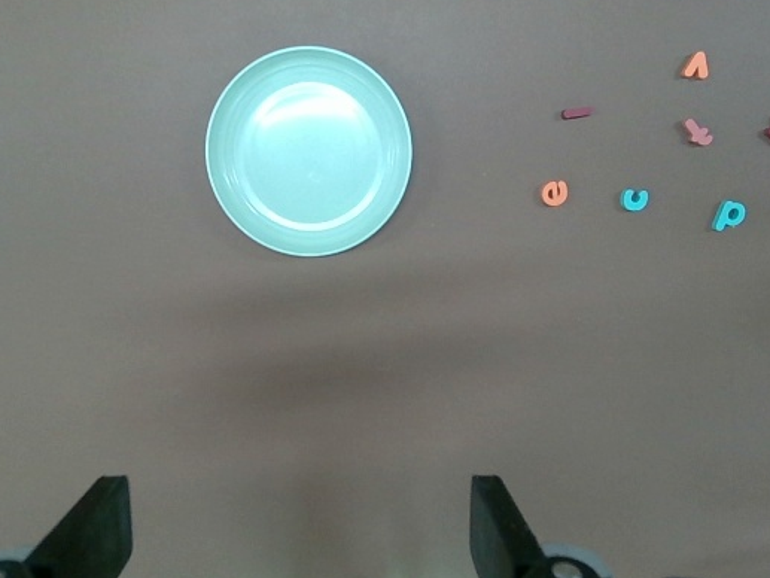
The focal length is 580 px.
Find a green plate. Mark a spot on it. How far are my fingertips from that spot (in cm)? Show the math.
Where the fingertips would meet: at (302, 488), depth ≈ 16.4 cm
Green plate: at (309, 151), depth ≈ 57.1 cm
Ahead = object depth − fingertip depth = 57.1 − 16.4 = 40.7 cm
Right of the fingertips ≈ -1.9 cm
Down from the fingertips ≈ -18.0 cm
Total distance = √(ahead² + right² + down²) = √(40.7² + (-1.9)² + (-18.0)²) = 44.5 cm
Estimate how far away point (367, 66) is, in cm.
53.4
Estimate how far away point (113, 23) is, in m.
0.55
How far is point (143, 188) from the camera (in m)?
0.58
